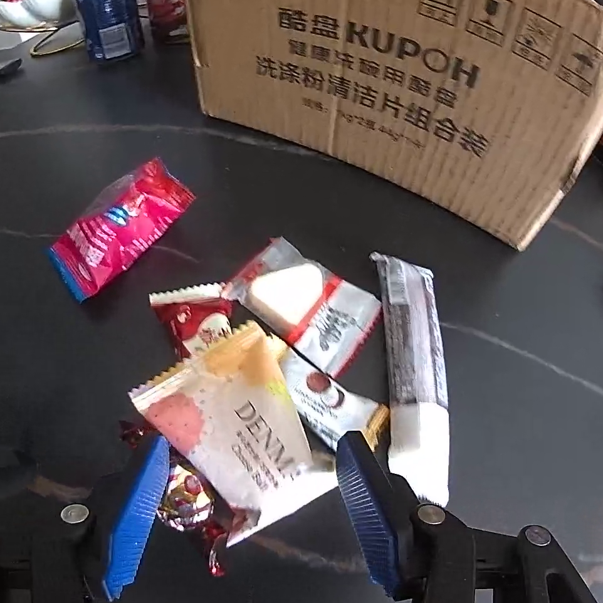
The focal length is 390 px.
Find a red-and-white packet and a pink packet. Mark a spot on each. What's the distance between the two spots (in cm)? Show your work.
Red-and-white packet: pixel (314, 309), depth ≈ 16.0 cm
Pink packet: pixel (129, 215), depth ≈ 16.7 cm
Difference in the image plane ≈ 9.4 cm
Depth difference = 16.7 - 16.0 = 0.7 cm
Distance = sqrt(difference in the image plane^2 + depth difference^2) = sqrt(9.4^2 + 0.7^2) = 9.4 cm
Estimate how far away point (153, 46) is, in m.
0.335
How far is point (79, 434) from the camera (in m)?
0.146
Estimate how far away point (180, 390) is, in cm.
12.4
